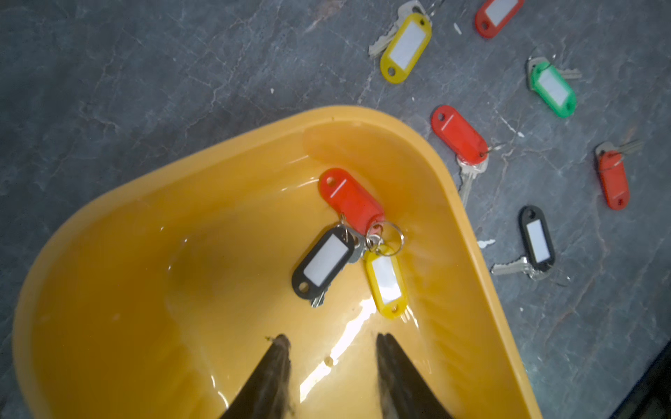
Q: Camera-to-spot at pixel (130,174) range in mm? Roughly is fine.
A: 135 millimetres
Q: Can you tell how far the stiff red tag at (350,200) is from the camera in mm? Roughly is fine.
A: 151 millimetres
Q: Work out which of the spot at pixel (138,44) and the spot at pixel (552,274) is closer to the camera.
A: the spot at pixel (138,44)
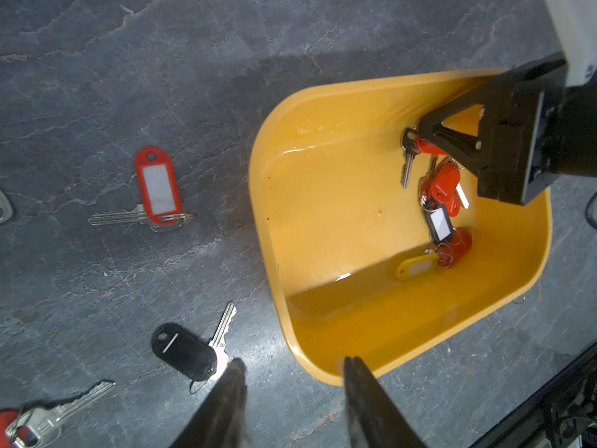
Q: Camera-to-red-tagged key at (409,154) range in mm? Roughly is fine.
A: 236 millimetres
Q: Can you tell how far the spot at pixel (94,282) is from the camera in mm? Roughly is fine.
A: 156 millimetres
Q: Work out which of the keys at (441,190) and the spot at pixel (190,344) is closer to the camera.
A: the spot at pixel (190,344)
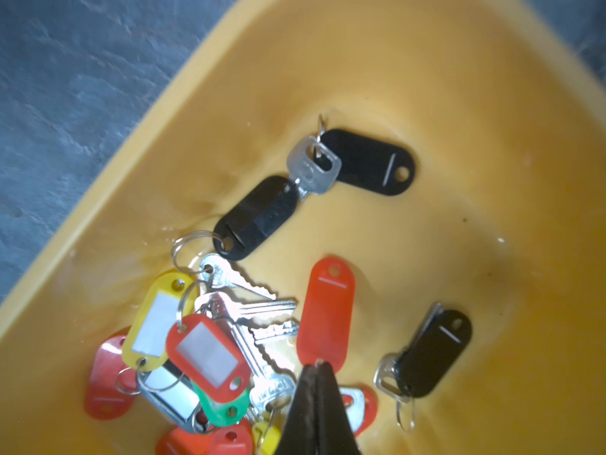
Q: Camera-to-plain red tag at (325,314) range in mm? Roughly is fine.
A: 115 millimetres
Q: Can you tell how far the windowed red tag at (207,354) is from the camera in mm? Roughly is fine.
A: 125 millimetres
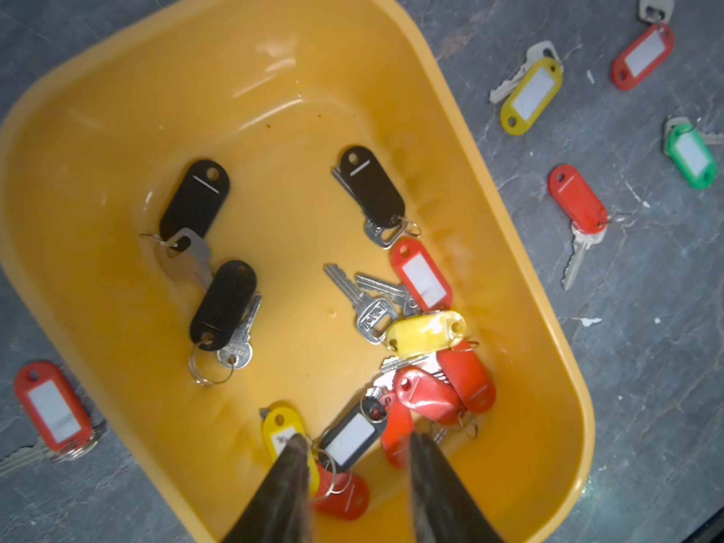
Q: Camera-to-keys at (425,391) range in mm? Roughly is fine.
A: 185 millimetres
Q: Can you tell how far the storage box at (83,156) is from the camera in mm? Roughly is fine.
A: 119 millimetres
